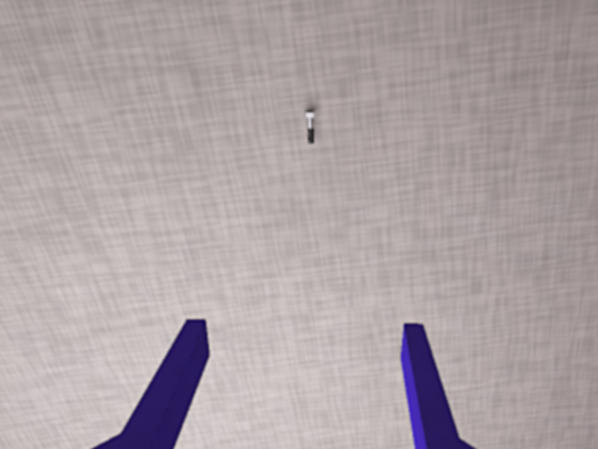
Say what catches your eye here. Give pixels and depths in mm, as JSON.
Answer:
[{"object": "bolt", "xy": [310, 125], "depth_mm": 379}]

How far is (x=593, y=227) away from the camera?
40.9 centimetres

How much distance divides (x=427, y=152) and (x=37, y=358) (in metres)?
0.44

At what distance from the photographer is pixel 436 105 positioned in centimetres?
37.2

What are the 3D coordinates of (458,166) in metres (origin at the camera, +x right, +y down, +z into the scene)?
(0.140, -0.050, 0.393)

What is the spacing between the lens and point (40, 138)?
40.9cm

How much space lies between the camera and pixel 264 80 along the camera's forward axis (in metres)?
0.37

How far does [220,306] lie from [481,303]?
0.855 ft

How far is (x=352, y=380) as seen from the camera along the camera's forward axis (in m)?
0.51

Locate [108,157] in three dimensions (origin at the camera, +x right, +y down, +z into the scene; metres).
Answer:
(-0.159, -0.057, 0.412)

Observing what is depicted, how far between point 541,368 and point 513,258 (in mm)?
148

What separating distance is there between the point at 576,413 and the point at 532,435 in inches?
2.21

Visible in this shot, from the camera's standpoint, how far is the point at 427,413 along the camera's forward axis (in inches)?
4.41

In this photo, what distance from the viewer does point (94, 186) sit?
42.5 cm

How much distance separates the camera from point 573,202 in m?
0.40
